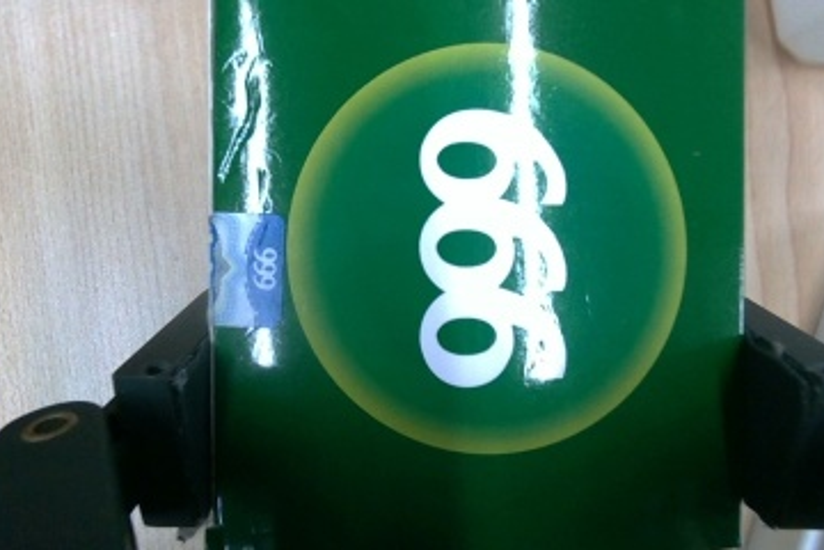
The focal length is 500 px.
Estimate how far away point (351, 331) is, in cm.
6.0
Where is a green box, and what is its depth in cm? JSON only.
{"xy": [479, 184], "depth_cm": 6.0}
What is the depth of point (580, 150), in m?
0.060
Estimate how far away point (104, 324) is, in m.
0.136
